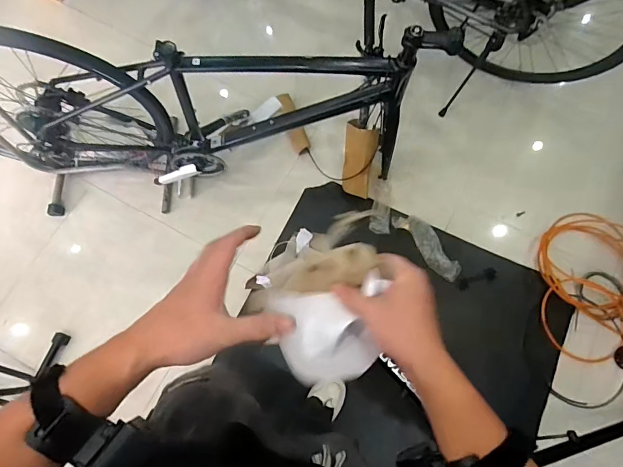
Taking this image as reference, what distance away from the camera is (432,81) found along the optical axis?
1712 mm

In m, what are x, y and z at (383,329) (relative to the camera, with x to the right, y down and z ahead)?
(0.068, 0.090, 0.385)

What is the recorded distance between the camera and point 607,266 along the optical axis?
4.757ft

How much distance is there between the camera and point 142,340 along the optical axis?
1.068ft

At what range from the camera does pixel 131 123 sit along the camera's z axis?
52.03 inches

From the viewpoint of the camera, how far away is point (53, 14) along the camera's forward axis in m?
1.758

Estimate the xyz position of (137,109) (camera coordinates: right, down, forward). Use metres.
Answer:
(-0.550, -0.392, 1.291)

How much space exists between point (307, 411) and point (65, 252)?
1.014 metres

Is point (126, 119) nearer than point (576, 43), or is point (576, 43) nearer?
point (126, 119)

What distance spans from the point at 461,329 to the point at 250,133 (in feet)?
3.218

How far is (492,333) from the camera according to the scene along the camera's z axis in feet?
4.639

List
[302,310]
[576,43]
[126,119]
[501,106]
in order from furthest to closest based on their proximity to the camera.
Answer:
[501,106]
[576,43]
[126,119]
[302,310]

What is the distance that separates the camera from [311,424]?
1222 mm

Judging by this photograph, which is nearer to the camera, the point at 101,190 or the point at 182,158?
the point at 182,158

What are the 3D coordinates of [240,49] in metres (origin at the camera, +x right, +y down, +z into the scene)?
(-0.312, -0.813, 1.807)

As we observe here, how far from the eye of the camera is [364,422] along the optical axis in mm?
1200

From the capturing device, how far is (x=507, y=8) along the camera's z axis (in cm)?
134.6

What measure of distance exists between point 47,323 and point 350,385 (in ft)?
3.454

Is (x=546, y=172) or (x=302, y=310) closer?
(x=302, y=310)

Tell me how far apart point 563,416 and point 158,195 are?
5.128ft

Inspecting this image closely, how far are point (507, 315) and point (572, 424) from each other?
0.383 meters

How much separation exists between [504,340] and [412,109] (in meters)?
0.991

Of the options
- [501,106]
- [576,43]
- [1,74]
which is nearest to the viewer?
[1,74]
